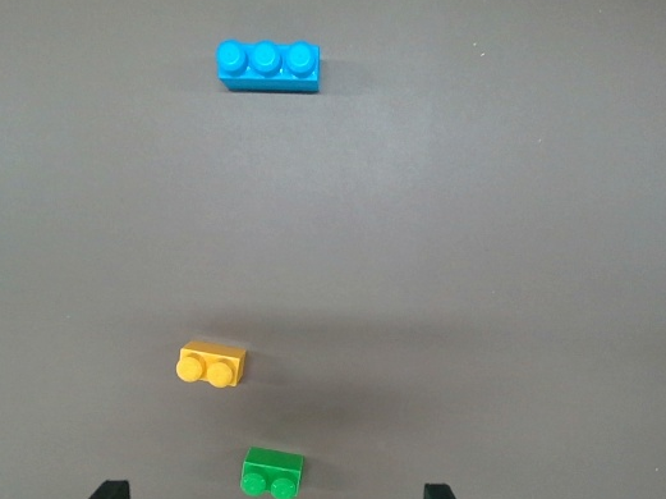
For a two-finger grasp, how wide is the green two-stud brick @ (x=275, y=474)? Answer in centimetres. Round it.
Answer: roughly 6 centimetres
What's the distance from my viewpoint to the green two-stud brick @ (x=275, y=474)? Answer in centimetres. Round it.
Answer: 53 centimetres, roughly.
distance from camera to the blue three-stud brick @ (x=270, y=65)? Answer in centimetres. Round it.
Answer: Depth: 45 centimetres.
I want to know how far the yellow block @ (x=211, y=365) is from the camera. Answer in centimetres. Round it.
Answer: The camera is 51 centimetres from the yellow block @ (x=211, y=365).
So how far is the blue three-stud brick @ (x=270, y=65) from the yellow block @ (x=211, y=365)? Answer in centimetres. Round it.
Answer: roughly 29 centimetres
